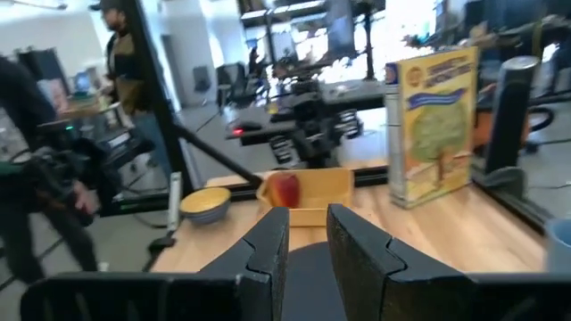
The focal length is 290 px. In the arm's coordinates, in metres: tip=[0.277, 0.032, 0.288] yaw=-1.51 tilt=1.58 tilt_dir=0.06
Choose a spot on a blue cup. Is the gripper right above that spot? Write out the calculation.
Blue cup: at (558, 228)
Going straight down, the gripper lands: below the image
Offset right in the image ≈ 0.323 m
Offset up in the image ≈ 0.227 m
Image right, in the arm's axes = (cos(yaw), sin(yaw)) = (cos(-1.51), sin(-1.51)) = (0.061, -0.998)
Image up, in the arm's axes = (-sin(yaw), cos(yaw)) = (0.998, 0.061)
Move = offset right × image right + offset up × image up = 0.323 × (0.061, -0.998) + 0.227 × (0.998, 0.061) = (0.246, -0.309) m
New position = tip + move = (0.277, 0.032) + (0.246, -0.309) = (0.523, -0.277) m
Distance to move = √(0.246² + (-0.309)²) = 0.395 m
Lined up (within 0.02 m)? 0.395 ≥ 0.02, so no
